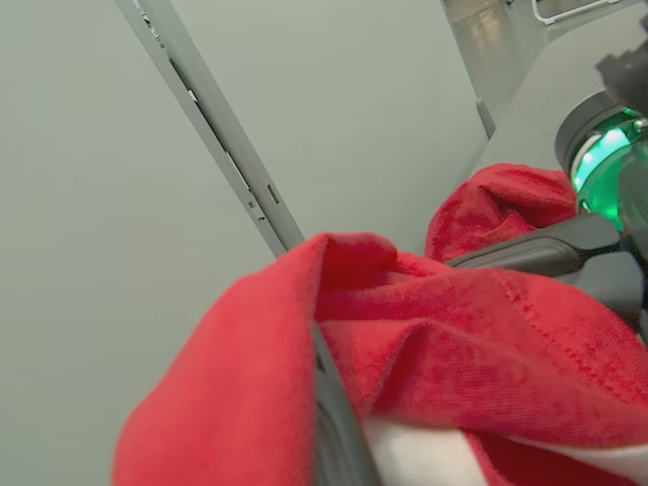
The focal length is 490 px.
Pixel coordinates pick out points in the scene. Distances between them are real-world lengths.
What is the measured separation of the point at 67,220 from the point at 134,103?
179 millimetres

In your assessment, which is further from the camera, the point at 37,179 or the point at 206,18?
the point at 206,18

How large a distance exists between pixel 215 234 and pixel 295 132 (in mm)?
263

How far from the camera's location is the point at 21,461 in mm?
436

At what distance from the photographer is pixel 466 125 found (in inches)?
55.56

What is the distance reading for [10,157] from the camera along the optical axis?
1.515 ft

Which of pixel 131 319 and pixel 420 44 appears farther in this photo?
pixel 420 44

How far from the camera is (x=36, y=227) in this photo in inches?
18.78

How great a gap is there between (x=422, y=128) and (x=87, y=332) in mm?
931

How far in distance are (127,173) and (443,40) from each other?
3.469 ft

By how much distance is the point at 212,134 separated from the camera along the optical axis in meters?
0.704

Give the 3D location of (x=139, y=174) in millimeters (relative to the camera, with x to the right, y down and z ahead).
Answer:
(-229, -88, 589)

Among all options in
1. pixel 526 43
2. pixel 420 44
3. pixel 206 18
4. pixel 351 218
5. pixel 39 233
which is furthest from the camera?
pixel 526 43

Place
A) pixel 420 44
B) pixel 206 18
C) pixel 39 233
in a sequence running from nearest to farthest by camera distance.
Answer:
pixel 39 233, pixel 206 18, pixel 420 44

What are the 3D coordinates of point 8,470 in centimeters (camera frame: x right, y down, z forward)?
(-30.9, 22.5, 42.5)

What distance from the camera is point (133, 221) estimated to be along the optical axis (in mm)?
575

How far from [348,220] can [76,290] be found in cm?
53.2

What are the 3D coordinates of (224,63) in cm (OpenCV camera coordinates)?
(-14.6, -26.8, 72.3)

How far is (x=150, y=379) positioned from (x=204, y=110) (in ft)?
1.261

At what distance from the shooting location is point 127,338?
1.801 feet

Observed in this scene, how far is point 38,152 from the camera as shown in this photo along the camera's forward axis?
1.598ft

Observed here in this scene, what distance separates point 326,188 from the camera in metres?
0.888

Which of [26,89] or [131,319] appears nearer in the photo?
[26,89]
